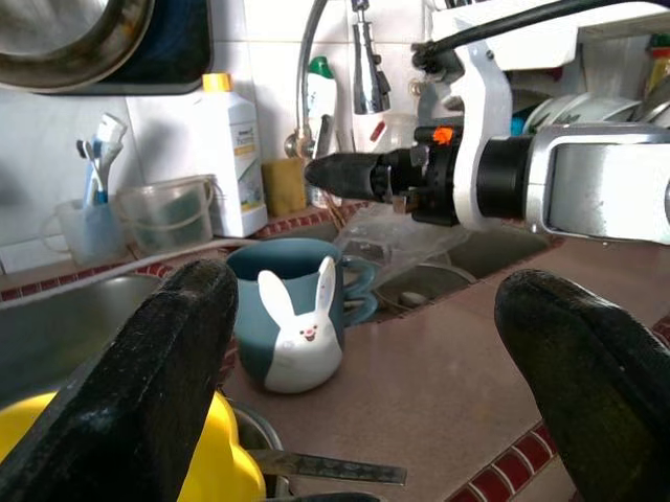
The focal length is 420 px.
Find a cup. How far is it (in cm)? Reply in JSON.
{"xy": [291, 321], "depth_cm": 27.5}
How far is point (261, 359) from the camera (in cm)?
29.0
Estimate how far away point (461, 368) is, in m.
0.32
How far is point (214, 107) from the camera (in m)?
0.57
